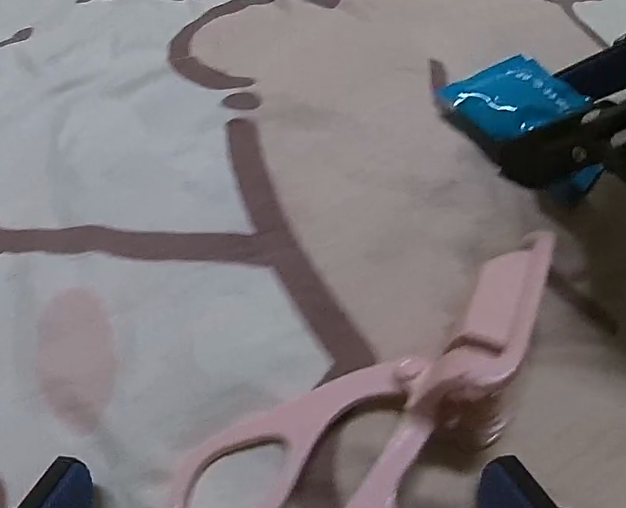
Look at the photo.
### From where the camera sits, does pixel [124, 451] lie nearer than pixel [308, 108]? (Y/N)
Y

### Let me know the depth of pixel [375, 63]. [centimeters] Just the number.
18.9

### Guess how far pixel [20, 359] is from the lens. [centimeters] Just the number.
12.3

